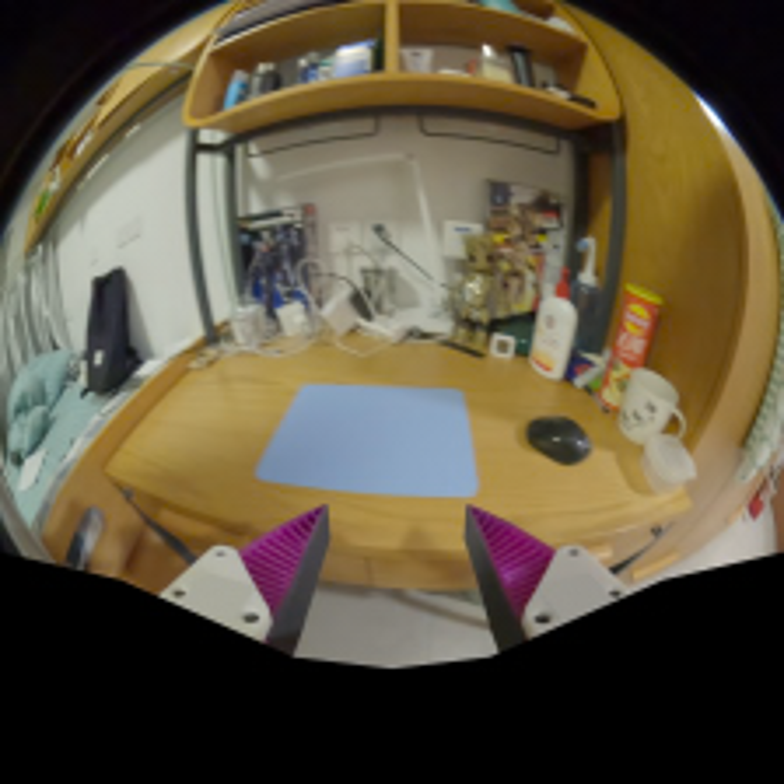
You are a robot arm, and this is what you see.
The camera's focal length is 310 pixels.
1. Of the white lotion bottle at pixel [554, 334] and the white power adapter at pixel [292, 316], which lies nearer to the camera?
white lotion bottle
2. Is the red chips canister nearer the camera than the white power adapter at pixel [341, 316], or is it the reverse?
red chips canister
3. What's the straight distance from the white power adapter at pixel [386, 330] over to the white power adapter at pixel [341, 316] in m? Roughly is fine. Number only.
0.11
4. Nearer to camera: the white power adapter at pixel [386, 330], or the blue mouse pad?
blue mouse pad
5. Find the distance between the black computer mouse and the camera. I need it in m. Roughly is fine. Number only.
0.34
